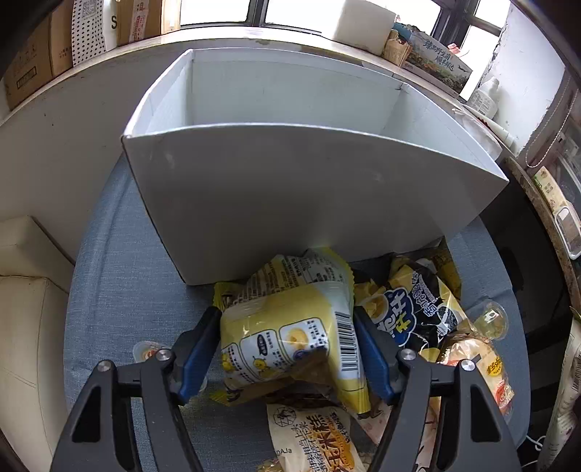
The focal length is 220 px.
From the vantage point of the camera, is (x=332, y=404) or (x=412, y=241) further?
(x=412, y=241)

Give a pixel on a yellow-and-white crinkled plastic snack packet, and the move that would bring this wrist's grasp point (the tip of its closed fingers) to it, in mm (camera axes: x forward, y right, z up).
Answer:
[290, 326], offset (-45, 2, 5)

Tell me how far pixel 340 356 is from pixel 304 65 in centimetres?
28.0

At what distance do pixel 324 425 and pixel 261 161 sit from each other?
0.14 metres

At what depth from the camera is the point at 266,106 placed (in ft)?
0.76

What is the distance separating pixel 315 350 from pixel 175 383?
0.05 meters

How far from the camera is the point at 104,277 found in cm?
13.7

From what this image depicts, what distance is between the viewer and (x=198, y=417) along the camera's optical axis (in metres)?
0.11

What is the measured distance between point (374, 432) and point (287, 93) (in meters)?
0.33

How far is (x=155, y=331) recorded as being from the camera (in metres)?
0.13

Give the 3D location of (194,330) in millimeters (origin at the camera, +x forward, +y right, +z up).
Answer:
(91, -42, -36)

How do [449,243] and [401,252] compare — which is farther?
[449,243]

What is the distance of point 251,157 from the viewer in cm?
7.1

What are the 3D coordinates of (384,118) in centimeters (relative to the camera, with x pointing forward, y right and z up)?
(27.1, 14.8, 20.1)

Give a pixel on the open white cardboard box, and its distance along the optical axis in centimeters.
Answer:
(290, 188), 9.0 centimeters

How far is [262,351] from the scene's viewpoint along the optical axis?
8.3cm

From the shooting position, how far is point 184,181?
0.07 metres

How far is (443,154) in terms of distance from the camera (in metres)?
0.09
